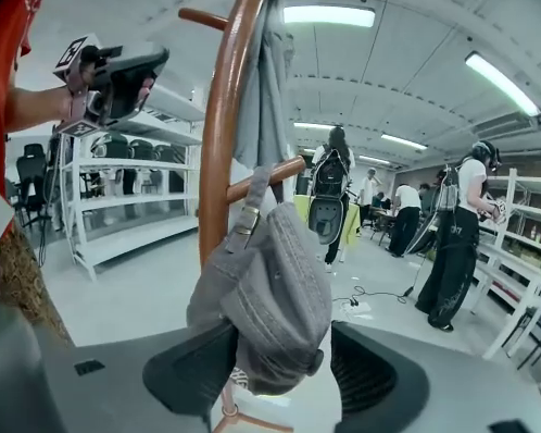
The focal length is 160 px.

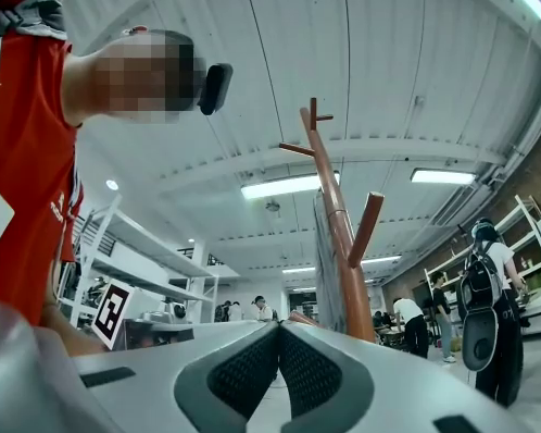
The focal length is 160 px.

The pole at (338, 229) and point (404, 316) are 3.61 m apart.
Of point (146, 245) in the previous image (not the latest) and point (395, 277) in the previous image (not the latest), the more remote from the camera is point (146, 245) in the previous image (not the latest).
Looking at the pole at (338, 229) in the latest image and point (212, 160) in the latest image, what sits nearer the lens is the pole at (338, 229) in the latest image.
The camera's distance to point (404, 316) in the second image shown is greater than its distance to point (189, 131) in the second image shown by 0.42 m.
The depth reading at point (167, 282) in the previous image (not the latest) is 1.49 m.
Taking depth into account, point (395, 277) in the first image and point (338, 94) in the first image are 3.43 m apart.
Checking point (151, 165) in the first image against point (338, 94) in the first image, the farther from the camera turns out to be point (338, 94) in the first image.
